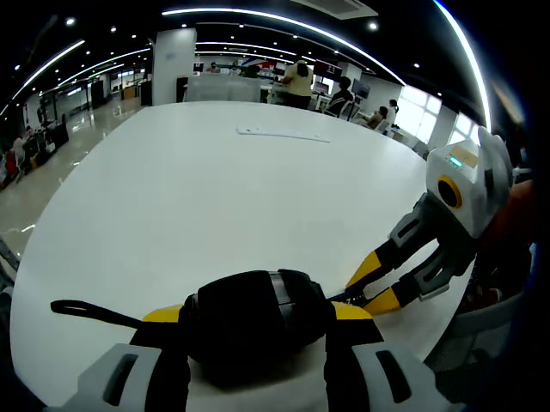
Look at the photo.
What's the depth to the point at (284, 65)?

427 centimeters

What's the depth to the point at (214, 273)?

17 centimeters

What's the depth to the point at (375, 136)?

91 centimeters

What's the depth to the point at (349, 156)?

47 centimeters

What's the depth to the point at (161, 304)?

13 centimeters

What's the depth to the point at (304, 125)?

64 centimeters

